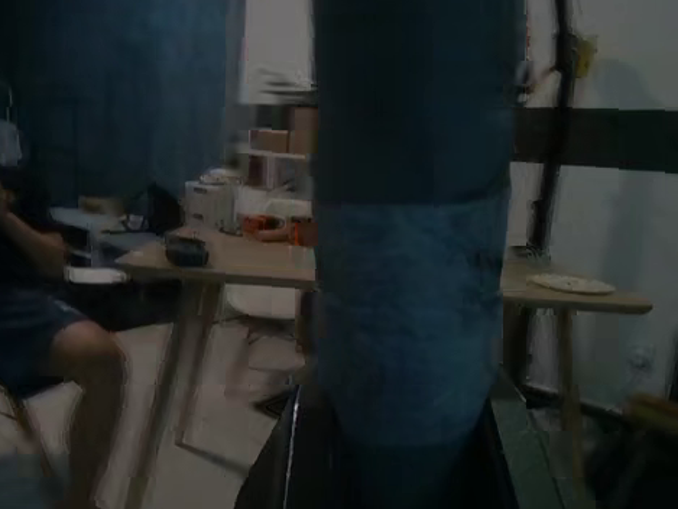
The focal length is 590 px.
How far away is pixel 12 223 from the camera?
4.455ft

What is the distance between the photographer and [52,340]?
48.14 inches

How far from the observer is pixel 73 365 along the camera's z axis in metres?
1.20

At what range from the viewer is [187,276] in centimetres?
113.1
